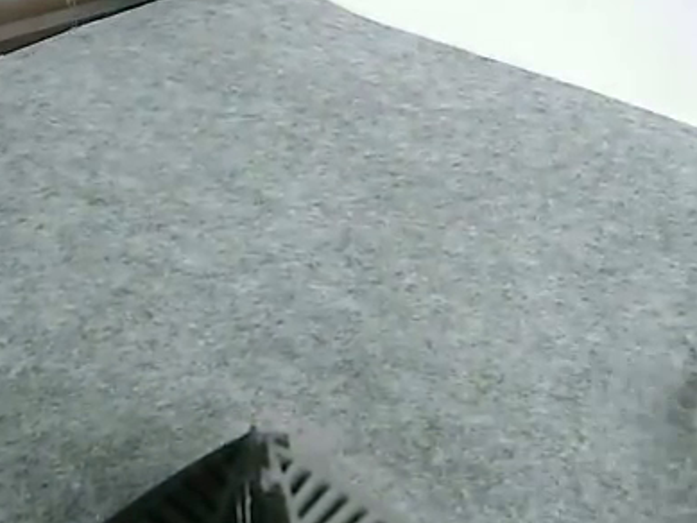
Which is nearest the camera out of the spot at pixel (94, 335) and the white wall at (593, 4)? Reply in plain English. Checking the spot at pixel (94, 335) against the white wall at (593, 4), the one with less depth is the spot at pixel (94, 335).
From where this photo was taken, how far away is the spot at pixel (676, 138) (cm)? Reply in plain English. The range from the camera to the spot at pixel (676, 138) is 42.6 centimeters.
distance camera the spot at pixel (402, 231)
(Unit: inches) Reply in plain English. From the lens, the spot at pixel (402, 231) is about 13.6 inches away.
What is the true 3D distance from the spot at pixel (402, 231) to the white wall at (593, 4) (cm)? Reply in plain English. The distance separating the spot at pixel (402, 231) and the white wall at (593, 4) is roughly 19.2 centimeters.
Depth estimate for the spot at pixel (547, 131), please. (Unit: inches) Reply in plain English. In camera coordinates, the spot at pixel (547, 131) has a depth of 16.7 inches.
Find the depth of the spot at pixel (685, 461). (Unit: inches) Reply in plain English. The range from the camera to the spot at pixel (685, 461) is 10.0 inches.
